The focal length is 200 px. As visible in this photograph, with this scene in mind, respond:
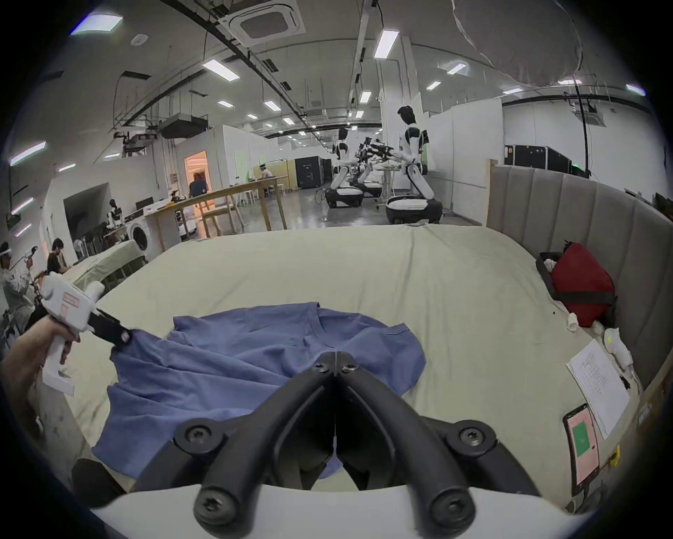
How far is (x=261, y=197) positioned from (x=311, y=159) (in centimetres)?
639.9

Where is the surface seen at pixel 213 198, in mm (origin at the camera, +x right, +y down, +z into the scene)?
(-1220, -710, 1645)

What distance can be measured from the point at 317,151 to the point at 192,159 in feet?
16.097

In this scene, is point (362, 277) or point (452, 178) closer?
point (362, 277)

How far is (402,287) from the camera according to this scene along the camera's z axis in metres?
0.473

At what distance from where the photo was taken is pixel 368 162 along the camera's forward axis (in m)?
4.226

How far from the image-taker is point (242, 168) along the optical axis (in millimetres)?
6427

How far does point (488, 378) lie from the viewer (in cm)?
22.5

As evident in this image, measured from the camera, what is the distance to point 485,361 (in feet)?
0.826

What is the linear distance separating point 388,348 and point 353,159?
3.616 metres

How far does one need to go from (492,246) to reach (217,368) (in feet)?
3.080

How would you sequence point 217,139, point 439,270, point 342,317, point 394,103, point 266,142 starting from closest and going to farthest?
point 342,317 < point 439,270 < point 394,103 < point 217,139 < point 266,142

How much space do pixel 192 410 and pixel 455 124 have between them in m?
3.606

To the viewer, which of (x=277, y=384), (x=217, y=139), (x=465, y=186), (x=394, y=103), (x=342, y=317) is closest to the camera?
(x=277, y=384)

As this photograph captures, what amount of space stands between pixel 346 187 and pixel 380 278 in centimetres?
344.6

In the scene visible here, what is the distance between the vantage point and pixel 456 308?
38.1 cm

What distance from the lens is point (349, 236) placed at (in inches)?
33.53

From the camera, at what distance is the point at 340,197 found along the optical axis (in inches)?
137.32

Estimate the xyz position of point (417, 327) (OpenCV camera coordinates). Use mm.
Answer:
(155, 109, 351)

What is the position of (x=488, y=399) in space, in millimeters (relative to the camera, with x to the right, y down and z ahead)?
(223, 190, 194)

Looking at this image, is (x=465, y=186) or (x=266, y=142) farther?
(x=266, y=142)

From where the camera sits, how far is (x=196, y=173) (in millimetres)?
5746

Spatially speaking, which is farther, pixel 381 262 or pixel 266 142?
pixel 266 142
